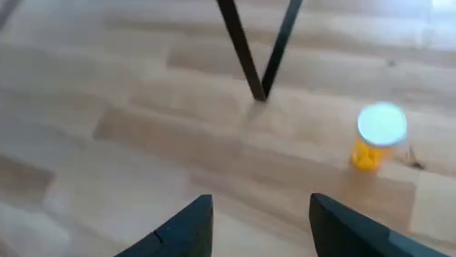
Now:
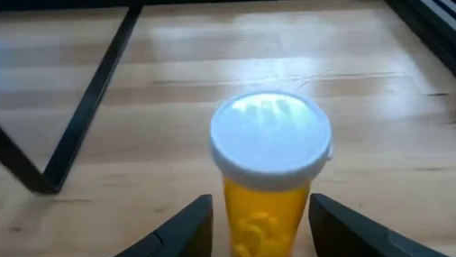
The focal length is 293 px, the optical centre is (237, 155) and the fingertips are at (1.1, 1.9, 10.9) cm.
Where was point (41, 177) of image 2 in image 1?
[260, 86]
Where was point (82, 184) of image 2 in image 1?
[279, 100]
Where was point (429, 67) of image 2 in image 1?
out of view
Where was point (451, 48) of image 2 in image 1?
out of view
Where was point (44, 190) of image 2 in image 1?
[260, 98]
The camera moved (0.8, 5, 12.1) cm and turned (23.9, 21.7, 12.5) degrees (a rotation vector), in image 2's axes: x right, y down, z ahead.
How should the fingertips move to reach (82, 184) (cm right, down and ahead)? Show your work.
Match in image 1: (279, 100)
Lens distortion: small
With the camera's turn undone = (279, 100) rotated by (-23.9, -21.7, -12.5) degrees = (166, 229)
Disparity in x = 166 - 82 = 84 px
Pixels from centre = 166 - 237 = -71 px
Depth = (focal length · move right - pixels from centre · move ahead) / disparity = (293 · 0.8 - (-71) · 12.1) / 84 = (234.4 - (-859.1)) / 84 = 1093.5 / 84 = 13.0 cm
Right of the camera = (x - centre x) · depth / focal length = (82 - 237) · 13.0 / 293 = -6.9 cm
Down from the camera = (y - centre y) · depth / focal length = (184 - 155) · 13.0 / 293 = 1.3 cm
Offset = (right, down, depth) - fingertips = (-6.9, 1.3, 13.0) - (1.1, 1.9, 10.9) = (-8.0, -0.6, 2.1) cm
Would closing now pinch that exact spot? no
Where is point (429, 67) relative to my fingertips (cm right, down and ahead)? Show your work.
Match in image 1: out of view, so can't triangulate
Estimated depth ≈ 18.4 cm
Right of the camera ≈ 12.2 cm
Down from the camera ≈ -5.6 cm
Offset = (right, down, depth) - fingertips = (12.2, -5.6, 18.4) - (1.1, 1.9, 10.9) = (11.1, -7.5, 7.5) cm
Would closing now pinch that exact spot? no
